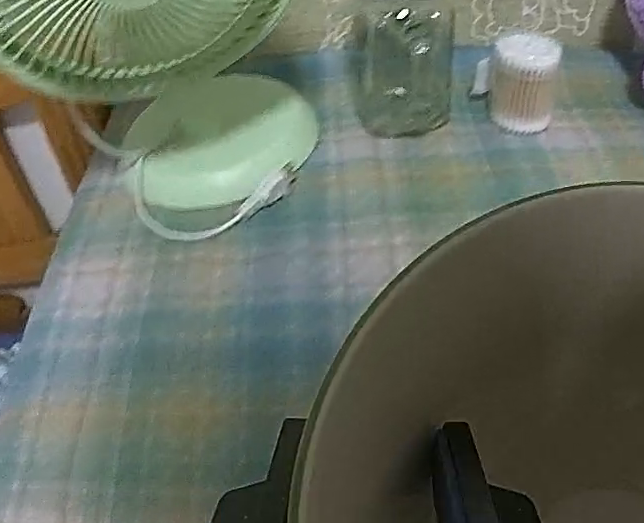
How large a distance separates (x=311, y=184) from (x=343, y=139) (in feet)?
0.201

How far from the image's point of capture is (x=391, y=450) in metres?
0.104

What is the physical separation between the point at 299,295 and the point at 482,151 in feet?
0.653

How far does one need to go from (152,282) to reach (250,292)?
0.072m

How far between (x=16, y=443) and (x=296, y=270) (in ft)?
0.702

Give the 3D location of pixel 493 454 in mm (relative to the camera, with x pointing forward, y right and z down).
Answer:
(127, 37, 43)

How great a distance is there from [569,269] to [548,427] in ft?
0.125

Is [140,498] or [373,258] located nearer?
[140,498]

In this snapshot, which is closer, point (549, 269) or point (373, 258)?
point (549, 269)

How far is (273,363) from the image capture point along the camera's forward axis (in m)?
0.358

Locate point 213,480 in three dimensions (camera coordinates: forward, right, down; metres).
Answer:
(0.310, -0.059, 0.116)

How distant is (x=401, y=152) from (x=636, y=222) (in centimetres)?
38.0

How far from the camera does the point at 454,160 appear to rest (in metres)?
0.471

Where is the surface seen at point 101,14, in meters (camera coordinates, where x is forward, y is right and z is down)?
(0.298, -0.120, -0.133)

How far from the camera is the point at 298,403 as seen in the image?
0.338m

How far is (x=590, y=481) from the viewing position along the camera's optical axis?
0.129m

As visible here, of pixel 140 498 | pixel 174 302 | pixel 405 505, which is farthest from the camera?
pixel 174 302

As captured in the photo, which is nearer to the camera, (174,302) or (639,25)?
(174,302)

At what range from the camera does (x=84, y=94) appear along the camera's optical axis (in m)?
0.352

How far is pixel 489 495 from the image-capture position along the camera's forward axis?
89 millimetres

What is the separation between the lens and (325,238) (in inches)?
16.70

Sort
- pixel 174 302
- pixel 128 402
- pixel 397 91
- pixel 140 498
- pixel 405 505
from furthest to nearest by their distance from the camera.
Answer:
pixel 397 91
pixel 174 302
pixel 128 402
pixel 140 498
pixel 405 505

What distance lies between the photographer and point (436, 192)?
446mm
